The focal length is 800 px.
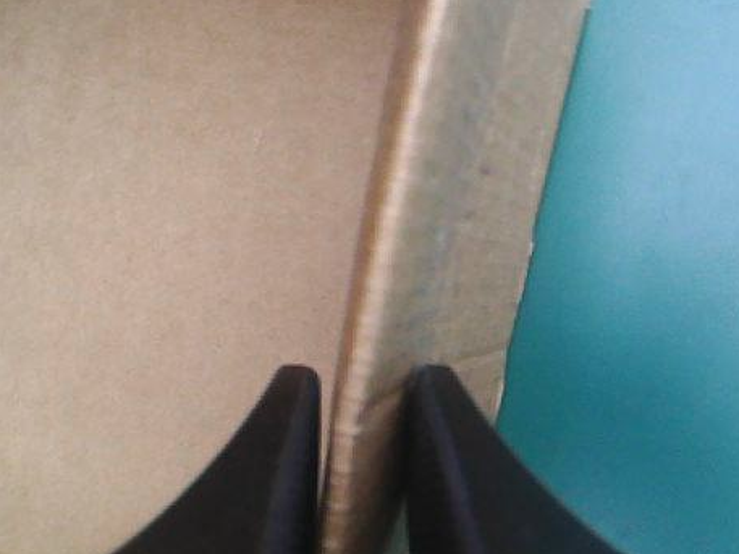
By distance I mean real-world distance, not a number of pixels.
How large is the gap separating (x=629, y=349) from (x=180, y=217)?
120 millimetres

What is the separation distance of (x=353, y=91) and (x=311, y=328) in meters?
0.061

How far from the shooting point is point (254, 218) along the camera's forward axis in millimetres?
210

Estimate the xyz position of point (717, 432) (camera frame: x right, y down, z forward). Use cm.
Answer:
(7.4, 3.3, 17.7)

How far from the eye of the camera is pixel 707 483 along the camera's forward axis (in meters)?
0.177

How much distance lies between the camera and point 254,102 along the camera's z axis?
208 mm

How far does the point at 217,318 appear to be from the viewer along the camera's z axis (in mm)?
214

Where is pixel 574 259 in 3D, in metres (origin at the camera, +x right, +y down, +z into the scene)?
(0.048, -0.004, 0.187)

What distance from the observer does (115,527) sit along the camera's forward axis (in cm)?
22.5

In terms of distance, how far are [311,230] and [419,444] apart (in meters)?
0.109

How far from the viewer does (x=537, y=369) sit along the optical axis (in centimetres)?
18.9

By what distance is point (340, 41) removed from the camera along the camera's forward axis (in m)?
0.199

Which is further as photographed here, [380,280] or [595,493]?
[595,493]

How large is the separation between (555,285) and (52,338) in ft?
0.468

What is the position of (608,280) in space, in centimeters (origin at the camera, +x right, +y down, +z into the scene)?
(5.5, 0.1, 18.5)

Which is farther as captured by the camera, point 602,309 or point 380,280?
point 602,309

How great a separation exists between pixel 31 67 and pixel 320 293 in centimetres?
11.4

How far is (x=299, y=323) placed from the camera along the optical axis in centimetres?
20.6

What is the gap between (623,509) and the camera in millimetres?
183

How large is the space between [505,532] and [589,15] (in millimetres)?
144

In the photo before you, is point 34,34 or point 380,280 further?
point 34,34
